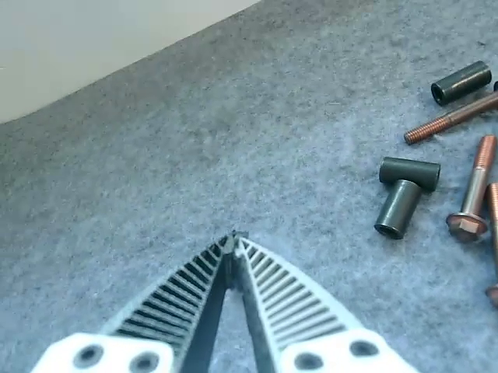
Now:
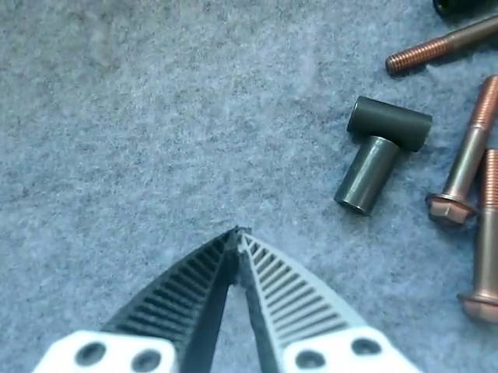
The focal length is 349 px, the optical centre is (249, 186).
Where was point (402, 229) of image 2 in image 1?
[433, 248]
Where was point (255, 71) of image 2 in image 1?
[312, 152]
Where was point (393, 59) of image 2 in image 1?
[408, 133]
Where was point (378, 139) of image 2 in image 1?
[402, 181]
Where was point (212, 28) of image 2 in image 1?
[281, 130]
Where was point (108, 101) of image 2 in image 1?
[211, 180]
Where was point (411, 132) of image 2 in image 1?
[426, 176]
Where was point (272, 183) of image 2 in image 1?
[328, 222]
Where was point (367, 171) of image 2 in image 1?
[396, 203]
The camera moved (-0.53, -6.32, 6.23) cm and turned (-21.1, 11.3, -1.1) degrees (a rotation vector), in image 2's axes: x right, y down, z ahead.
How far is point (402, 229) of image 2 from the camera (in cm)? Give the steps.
Match in image 1: (433, 248)
Lens distortion: small
With the camera's turn undone = (433, 248) rotated by (21.1, -11.3, 1.1) degrees = (352, 120)
Disparity in y = 120 - 229 = -109 px
Pixels from centre = 120 - 186 = -66 px
Depth = (focal length * move down - pixels from centre * move ahead) / disparity = (349 * (-6.32) - (-66) * 6.23) / (-109) = (-2205.68 - (-411.18)) / (-109) = -1794.5 / (-109) = 16.5 cm
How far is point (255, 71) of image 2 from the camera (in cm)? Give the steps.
Match in image 1: (312, 152)
Lens distortion: small
With the camera's turn undone = (312, 152) rotated by (21.1, -11.3, 1.1) degrees = (247, 13)
Disparity in y = 13 - 71 = -58 px
Pixels from centre = 13 - 186 = -173 px
Depth = (focal length * move down - pixels from centre * move ahead) / disparity = (349 * (-6.32) - (-173) * 6.23) / (-58) = (-2205.68 - (-1077.79)) / (-58) = -1127.89 / (-58) = 19.4 cm
